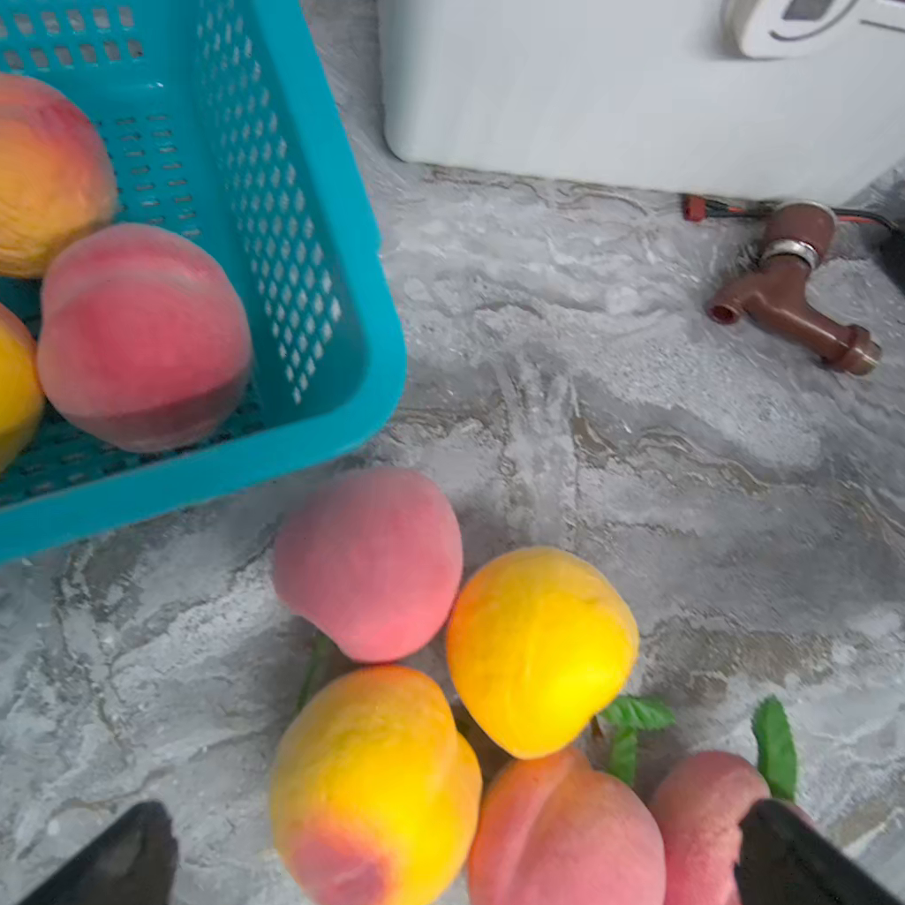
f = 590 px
The displacement taking the brown tap at (x=765, y=296) to the basket at (x=194, y=79), expressed in the camera's left/right, up/down and forward/back, is 308 mm left, 81 mm up and 57 mm back.
In image coordinates, the gripper lies on the following side of the pink peach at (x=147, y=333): right.
Toward the basket at (x=194, y=79), the pink peach must move in the image in this vertical direction: up.
